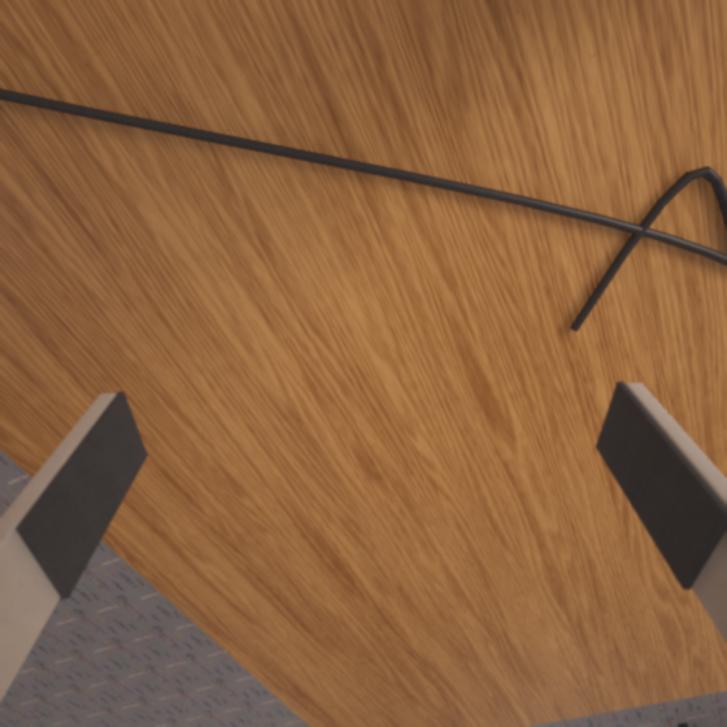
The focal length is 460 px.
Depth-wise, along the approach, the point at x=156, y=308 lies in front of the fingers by 217 millimetres.
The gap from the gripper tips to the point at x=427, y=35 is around 237 millimetres.
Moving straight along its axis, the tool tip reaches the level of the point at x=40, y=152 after 223 millimetres.
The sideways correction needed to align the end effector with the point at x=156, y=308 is 150 millimetres to the left.
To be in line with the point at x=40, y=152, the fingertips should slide 197 millimetres to the left.
